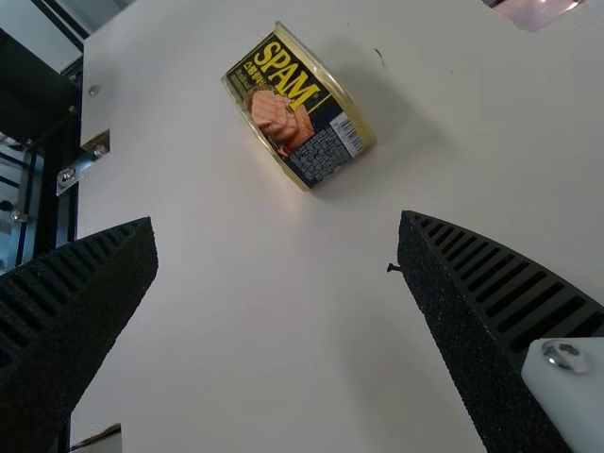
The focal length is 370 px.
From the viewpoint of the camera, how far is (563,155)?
6.77 inches

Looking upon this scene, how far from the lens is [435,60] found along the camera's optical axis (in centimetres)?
22.8

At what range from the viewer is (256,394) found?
187 millimetres

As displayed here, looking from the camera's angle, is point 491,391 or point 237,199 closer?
point 491,391

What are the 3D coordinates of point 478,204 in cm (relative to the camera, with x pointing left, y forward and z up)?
(-8.6, 18.0, 1.1)

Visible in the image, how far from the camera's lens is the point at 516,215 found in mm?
170

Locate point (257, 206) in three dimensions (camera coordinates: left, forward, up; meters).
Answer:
(0.030, 0.243, 0.013)

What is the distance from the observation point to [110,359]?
0.240 m

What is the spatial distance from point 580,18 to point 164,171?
0.290m

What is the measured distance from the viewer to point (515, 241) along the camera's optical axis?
166mm

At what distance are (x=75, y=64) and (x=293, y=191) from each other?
44.0 cm

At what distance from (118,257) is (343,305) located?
119 millimetres

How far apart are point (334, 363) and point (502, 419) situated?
0.381 ft

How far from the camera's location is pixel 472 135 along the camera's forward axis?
0.644ft

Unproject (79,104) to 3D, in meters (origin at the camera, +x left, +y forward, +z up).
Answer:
(0.264, 0.435, 0.144)

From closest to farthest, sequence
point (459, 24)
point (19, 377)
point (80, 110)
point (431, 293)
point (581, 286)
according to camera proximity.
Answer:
point (19, 377) → point (431, 293) → point (581, 286) → point (459, 24) → point (80, 110)

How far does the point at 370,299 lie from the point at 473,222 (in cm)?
6.2

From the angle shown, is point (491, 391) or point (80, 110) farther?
point (80, 110)

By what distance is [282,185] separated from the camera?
0.790ft

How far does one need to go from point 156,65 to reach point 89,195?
154 mm

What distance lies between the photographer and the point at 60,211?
0.354 metres

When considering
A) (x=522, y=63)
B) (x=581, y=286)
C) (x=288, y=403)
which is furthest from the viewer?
(x=522, y=63)

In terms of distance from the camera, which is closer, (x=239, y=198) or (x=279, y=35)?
(x=279, y=35)
